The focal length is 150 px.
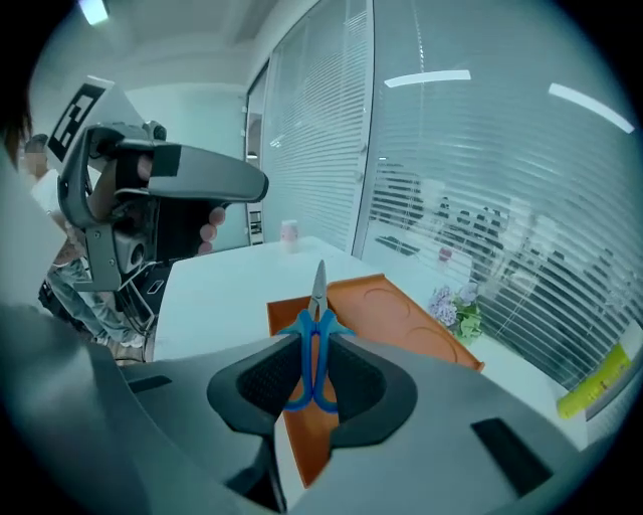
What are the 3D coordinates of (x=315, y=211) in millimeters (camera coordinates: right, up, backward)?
(-29, 212, -689)

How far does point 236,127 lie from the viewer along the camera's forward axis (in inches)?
55.56

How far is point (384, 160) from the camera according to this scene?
0.39 metres

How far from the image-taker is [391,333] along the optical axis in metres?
0.18

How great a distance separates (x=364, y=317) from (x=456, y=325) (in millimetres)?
194

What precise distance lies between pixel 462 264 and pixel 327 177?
1.814 ft

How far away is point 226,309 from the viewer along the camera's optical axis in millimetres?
275

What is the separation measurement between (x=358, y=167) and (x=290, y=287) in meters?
0.42

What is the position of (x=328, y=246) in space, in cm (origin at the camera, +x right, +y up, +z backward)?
(2.3, 4.1, -59.4)

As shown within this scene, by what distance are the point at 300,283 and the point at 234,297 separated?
0.16m

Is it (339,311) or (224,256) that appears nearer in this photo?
(339,311)

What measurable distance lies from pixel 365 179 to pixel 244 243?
1934 millimetres

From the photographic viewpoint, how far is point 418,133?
28.7 cm

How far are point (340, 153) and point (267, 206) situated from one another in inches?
34.08

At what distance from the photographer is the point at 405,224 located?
39.2cm

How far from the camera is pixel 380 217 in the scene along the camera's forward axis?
0.45 m

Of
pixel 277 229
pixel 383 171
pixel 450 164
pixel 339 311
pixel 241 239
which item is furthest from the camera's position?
pixel 241 239

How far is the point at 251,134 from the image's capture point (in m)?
1.62

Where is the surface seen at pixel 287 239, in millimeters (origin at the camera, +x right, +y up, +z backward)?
(-116, 59, -506)

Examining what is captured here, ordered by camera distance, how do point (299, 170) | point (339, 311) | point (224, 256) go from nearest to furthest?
point (339, 311) < point (224, 256) < point (299, 170)

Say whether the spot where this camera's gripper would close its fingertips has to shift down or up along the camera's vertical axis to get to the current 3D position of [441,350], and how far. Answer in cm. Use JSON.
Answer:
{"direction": "down", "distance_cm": 7.2}

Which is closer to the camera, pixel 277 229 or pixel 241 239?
pixel 277 229

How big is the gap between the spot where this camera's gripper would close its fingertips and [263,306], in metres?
0.23

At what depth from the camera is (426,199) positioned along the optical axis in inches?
12.93

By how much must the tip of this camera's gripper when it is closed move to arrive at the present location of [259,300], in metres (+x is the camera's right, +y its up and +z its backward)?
(-0.129, -0.040, -0.205)

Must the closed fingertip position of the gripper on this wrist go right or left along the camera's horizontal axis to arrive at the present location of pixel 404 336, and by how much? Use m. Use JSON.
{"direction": "right", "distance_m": 0.119}

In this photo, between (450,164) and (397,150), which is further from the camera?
(397,150)
